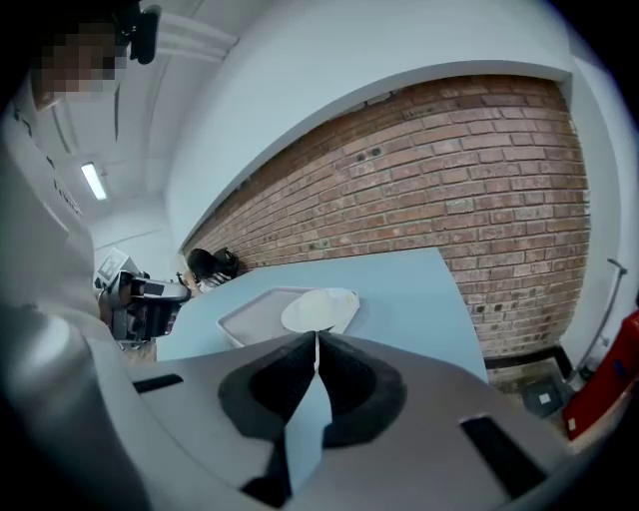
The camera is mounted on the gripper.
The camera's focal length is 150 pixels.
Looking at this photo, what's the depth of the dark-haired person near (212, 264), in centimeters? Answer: about 109.4 centimeters
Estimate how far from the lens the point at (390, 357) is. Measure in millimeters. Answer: about 67 millimeters
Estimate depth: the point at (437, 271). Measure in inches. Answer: about 13.7 inches
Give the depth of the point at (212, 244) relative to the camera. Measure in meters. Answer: about 1.731 meters
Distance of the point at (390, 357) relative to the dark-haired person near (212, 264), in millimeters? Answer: about 1380 millimeters
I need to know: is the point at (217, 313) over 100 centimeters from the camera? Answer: nope
